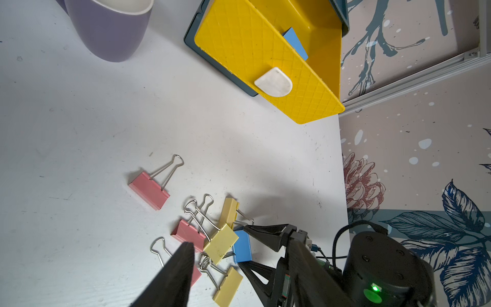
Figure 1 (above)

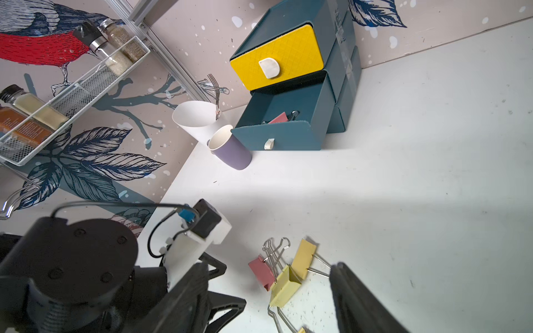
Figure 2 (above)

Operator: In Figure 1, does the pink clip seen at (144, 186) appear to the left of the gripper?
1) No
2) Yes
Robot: 2
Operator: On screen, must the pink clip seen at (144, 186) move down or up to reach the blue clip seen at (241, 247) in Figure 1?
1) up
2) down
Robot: 2
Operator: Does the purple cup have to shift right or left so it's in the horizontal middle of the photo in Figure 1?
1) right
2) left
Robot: 1
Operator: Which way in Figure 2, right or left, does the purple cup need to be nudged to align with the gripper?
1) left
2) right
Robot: 2
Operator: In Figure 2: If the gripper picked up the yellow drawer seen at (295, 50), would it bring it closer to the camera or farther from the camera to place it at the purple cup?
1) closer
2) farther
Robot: 2
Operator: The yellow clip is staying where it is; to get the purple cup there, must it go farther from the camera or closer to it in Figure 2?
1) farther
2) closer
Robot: 2
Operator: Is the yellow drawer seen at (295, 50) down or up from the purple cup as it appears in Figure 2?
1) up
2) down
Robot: 1
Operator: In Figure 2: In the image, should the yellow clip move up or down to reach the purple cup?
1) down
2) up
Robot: 2
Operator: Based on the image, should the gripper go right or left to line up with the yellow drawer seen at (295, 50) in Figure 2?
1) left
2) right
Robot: 2
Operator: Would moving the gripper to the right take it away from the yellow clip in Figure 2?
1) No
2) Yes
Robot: 1
